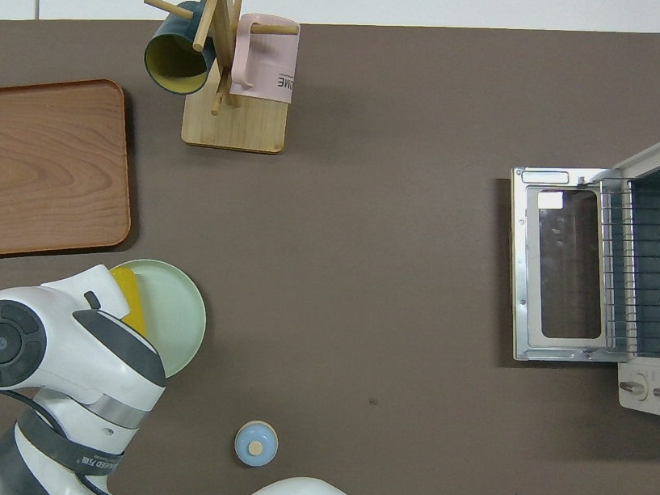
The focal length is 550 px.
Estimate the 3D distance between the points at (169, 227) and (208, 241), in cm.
6.4
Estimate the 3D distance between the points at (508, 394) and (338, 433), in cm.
26.4
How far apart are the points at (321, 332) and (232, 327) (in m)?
0.136
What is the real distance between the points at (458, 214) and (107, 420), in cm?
61.7
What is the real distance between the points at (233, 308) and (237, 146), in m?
0.254
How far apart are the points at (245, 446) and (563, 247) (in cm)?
56.7
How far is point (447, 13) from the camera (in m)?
0.889
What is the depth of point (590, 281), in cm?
84.3
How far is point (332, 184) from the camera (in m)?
0.870
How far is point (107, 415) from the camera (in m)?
0.488
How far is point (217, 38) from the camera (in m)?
0.673
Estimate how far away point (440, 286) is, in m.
0.850
